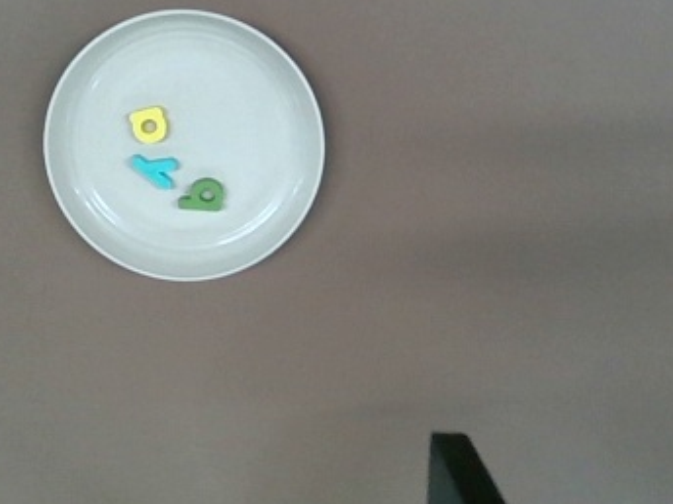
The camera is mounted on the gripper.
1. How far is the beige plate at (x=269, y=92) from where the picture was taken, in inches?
21.0
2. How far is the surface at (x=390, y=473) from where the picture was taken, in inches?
26.4
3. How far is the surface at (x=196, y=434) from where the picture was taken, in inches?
25.1
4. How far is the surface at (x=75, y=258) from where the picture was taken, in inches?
22.4
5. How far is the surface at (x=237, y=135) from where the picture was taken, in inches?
21.4
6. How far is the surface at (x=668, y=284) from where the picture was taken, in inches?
24.8
